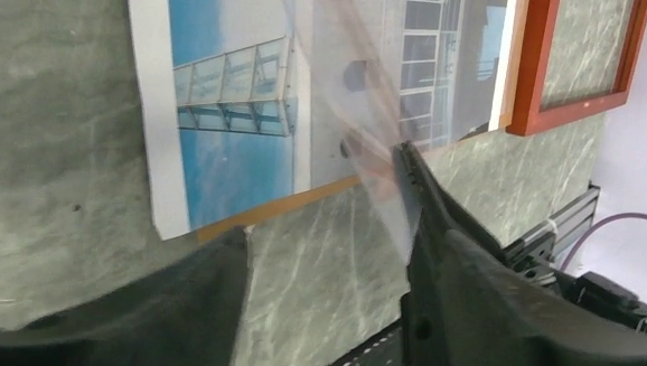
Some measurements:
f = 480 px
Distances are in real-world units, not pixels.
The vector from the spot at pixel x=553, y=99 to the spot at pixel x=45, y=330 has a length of 51.2 centimeters.
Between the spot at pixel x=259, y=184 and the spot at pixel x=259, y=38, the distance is 6.9 centimeters.
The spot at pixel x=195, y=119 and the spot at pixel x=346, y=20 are 9.6 centimeters apart.
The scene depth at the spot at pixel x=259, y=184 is 24.1 centimeters.
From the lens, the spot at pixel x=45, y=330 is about 7.4 centimeters away.
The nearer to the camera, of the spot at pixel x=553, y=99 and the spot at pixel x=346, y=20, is the spot at pixel x=346, y=20.
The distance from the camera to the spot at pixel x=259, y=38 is 21.7 centimeters.
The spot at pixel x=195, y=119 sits 20.8 centimeters from the camera.
